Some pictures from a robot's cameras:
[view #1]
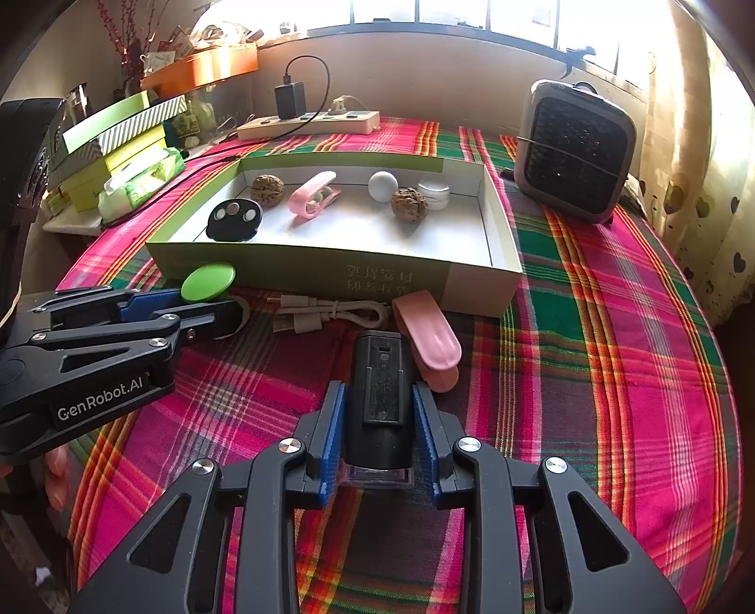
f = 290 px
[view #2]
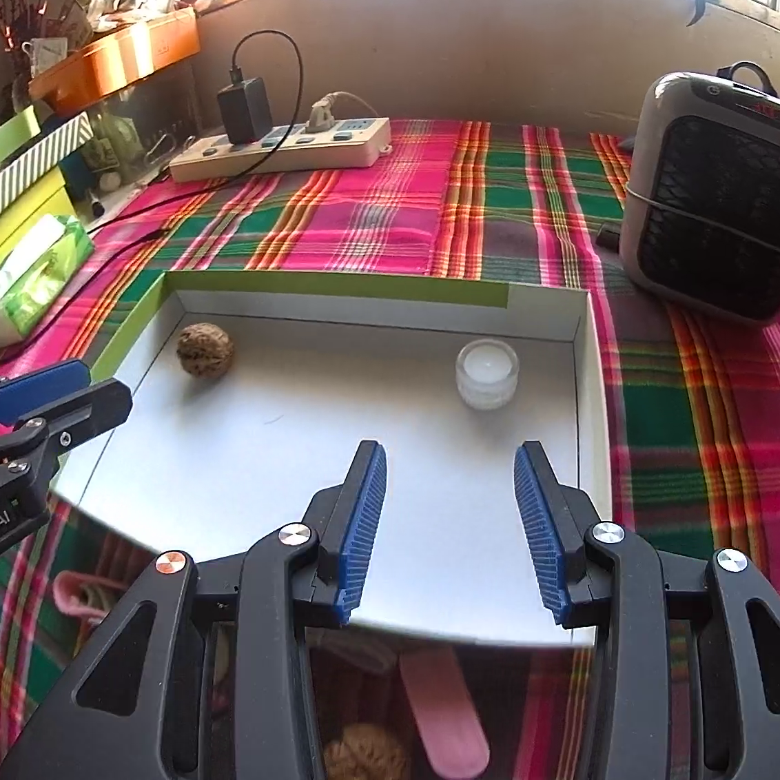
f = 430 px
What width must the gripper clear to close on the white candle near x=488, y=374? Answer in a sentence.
The real-world width of the white candle near x=488, y=374 is close to 2.6 cm.
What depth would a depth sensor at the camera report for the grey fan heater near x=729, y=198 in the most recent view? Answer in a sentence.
The grey fan heater near x=729, y=198 in the most recent view appears at a camera distance of 16.5 cm.
